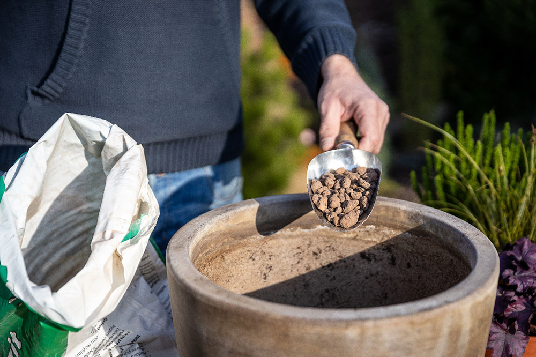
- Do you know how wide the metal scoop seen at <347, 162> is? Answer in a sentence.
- The real width of the metal scoop seen at <347, 162> is roughly 0.096 m.
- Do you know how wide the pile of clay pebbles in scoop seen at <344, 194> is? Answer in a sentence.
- The real width of the pile of clay pebbles in scoop seen at <344, 194> is roughly 0.086 m.
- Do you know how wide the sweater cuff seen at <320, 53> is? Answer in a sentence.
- The real width of the sweater cuff seen at <320, 53> is roughly 0.106 m.
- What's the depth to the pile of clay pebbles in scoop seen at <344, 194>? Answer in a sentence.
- The distance from the camera to the pile of clay pebbles in scoop seen at <344, 194> is 0.914 m.
